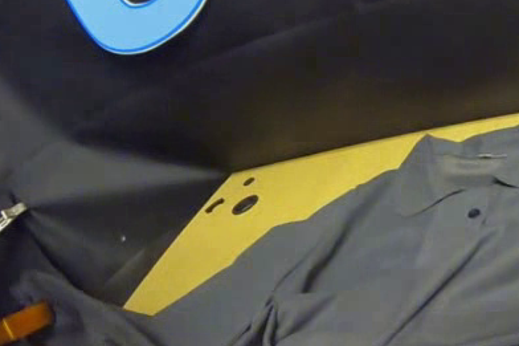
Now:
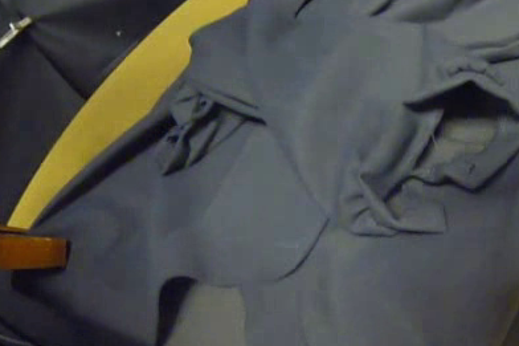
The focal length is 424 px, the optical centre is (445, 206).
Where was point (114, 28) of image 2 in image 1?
[118, 233]
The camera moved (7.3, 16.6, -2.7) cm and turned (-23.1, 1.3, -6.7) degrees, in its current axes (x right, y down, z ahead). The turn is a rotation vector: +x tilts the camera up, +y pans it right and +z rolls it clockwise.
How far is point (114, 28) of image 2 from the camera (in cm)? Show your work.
Match in image 1: (118, 233)
Lens distortion: too large to triangulate
Estimated depth ≈ 69.9 cm
